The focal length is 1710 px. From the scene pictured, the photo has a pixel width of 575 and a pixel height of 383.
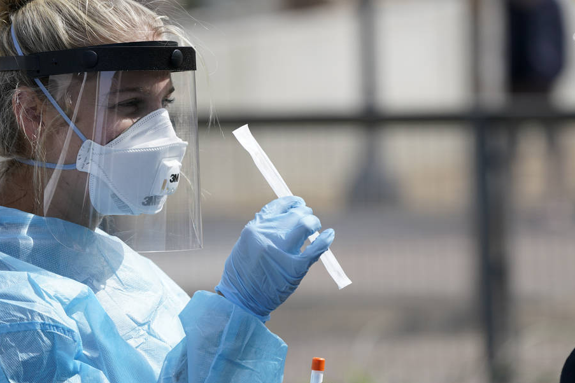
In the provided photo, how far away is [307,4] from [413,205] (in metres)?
16.1

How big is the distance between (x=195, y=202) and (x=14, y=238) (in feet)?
2.01

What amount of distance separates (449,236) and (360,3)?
476 inches

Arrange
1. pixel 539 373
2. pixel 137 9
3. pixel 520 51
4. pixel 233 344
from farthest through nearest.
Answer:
pixel 520 51 > pixel 539 373 > pixel 137 9 > pixel 233 344

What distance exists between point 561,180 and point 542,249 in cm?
41

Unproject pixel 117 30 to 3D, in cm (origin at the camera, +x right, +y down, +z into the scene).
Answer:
(-39, -37, 394)

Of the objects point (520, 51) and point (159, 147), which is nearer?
point (159, 147)

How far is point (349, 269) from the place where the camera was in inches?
378

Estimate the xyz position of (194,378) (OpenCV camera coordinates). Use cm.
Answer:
(-19, 37, 342)

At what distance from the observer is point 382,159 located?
940cm

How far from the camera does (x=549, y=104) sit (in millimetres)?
9459

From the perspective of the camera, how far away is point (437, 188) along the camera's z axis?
971cm

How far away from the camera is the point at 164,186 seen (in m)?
3.98

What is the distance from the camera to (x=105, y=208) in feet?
12.9

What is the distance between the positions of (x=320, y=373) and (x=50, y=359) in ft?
2.82

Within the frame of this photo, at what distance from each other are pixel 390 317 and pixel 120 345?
20.1ft

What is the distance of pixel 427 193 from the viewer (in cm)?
964

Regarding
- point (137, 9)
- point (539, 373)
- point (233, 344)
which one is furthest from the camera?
point (539, 373)

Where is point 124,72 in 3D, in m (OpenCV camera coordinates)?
(-0.37, -0.27, 3.87)

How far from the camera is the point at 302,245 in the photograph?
3632 mm

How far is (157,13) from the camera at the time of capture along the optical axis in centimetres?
447

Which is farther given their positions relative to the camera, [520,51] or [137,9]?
[520,51]
